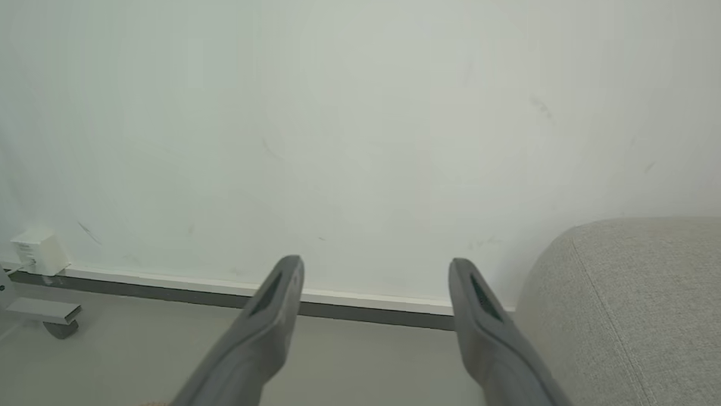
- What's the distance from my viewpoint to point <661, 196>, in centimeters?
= 52.3
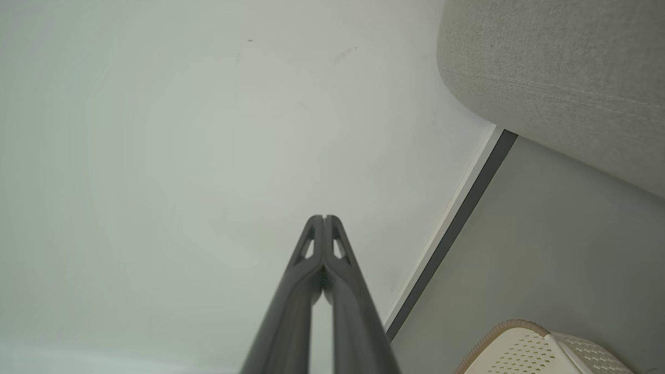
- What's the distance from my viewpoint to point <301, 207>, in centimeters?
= 63.8
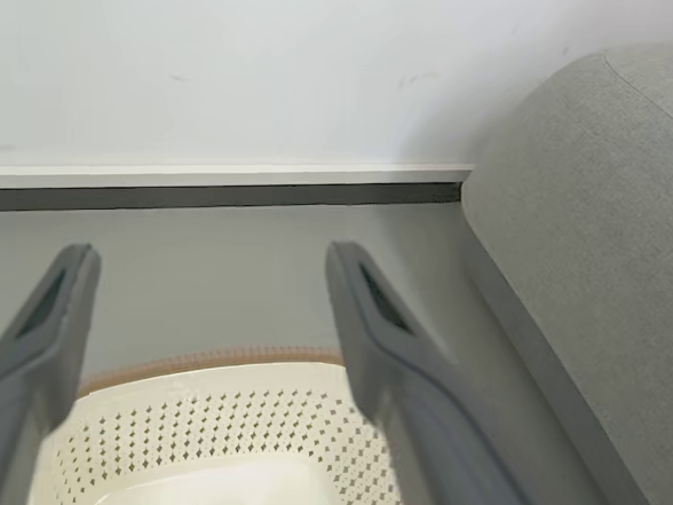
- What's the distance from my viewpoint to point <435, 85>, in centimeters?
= 74.4
